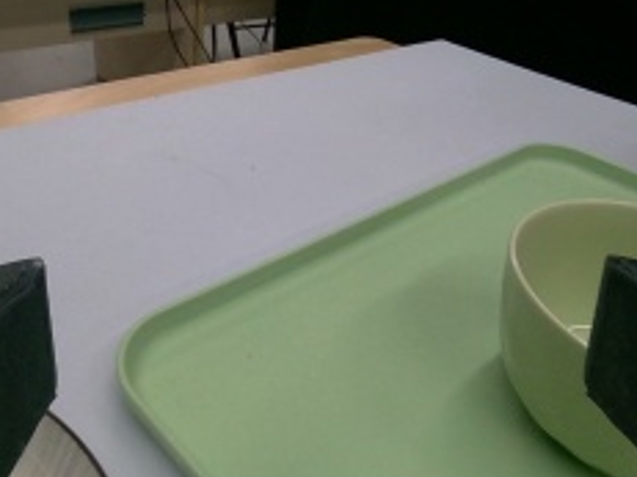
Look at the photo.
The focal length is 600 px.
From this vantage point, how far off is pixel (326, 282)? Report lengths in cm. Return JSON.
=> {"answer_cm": 29.3}
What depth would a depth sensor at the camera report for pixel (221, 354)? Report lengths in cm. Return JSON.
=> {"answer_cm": 24.2}
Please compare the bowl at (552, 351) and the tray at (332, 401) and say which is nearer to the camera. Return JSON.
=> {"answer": "bowl"}
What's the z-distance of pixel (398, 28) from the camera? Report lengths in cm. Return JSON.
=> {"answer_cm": 138.4}
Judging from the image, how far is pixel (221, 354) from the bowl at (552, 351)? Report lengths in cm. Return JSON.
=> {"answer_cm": 12.2}
